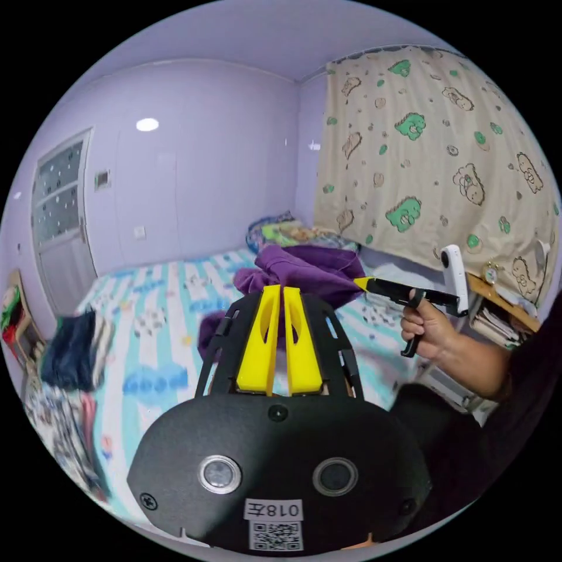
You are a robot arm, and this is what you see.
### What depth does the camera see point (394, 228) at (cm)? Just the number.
86.8

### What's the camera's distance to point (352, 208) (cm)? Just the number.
110.5

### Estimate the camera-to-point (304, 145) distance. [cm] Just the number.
133.8

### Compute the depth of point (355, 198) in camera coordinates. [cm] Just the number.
105.5

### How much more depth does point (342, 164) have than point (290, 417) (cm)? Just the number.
100.5

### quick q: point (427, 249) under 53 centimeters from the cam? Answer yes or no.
no

